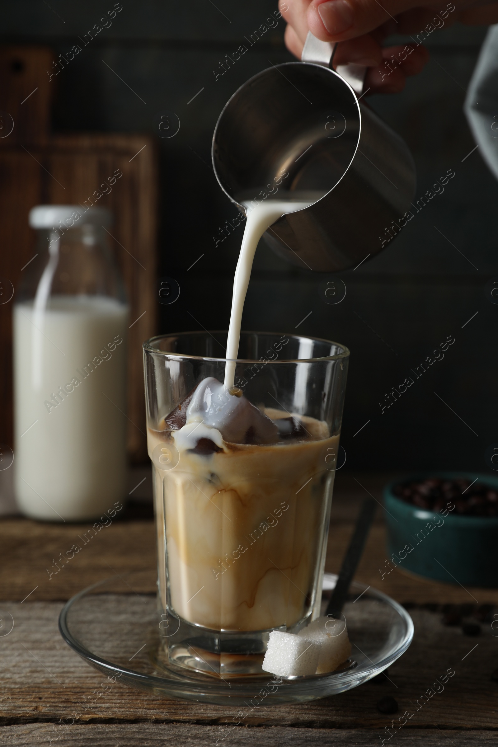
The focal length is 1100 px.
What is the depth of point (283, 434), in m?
0.43
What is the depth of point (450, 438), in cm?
79.8
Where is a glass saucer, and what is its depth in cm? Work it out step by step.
Location: (148, 668)
Edges: (62, 635), (402, 653)
Apparent size = √((402 − 62)² + (653 − 635)²) = 340 px
Real size ≈ 13.7 cm
Depth = focal length × real size ÷ apparent size = 1100 × 13.7 ÷ 340 = 44.3 cm
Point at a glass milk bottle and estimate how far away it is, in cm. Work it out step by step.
Location: (69, 369)
Edges: (69, 519), (72, 205)
Apparent size = √((72 − 69)² + (519 − 205)²) = 314 px
Real size ≈ 17.6 cm
Depth = focal length × real size ÷ apparent size = 1100 × 17.6 ÷ 314 = 61.7 cm
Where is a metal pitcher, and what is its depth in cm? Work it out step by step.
Location: (315, 160)
Edges: (261, 72), (375, 254)
Apparent size = √((375 − 261)² + (254 − 72)²) = 215 px
Real size ≈ 9.3 cm
Depth = focal length × real size ÷ apparent size = 1100 × 9.3 ÷ 215 = 47.6 cm
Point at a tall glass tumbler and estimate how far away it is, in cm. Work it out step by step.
Location: (242, 496)
Edges: (221, 675), (263, 335)
Apparent size = √((263 − 221)² + (675 − 335)²) = 343 px
Real size ≈ 13.5 cm
Depth = focal length × real size ÷ apparent size = 1100 × 13.5 ÷ 343 = 43.3 cm
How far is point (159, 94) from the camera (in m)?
0.75
